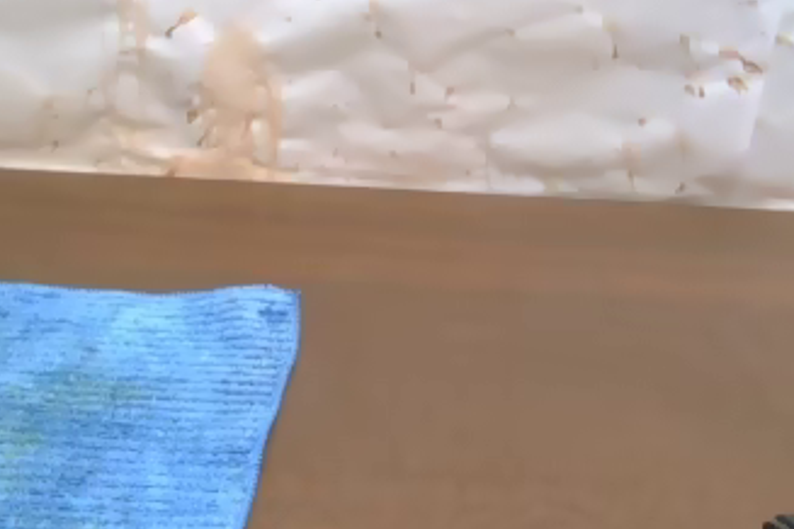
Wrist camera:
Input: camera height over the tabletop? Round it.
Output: 25 centimeters
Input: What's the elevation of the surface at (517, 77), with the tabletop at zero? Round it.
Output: 9 centimeters
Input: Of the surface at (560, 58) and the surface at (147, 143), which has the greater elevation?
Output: the surface at (560, 58)
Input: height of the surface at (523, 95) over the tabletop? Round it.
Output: 8 centimeters
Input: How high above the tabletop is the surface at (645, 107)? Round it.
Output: 7 centimeters
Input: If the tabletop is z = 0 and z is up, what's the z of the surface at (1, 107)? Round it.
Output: 5 centimeters
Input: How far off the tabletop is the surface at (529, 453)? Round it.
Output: 0 centimeters
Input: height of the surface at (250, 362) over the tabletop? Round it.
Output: 0 centimeters
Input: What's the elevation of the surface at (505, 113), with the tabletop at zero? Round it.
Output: 6 centimeters
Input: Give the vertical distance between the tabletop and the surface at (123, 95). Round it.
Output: 6 centimeters
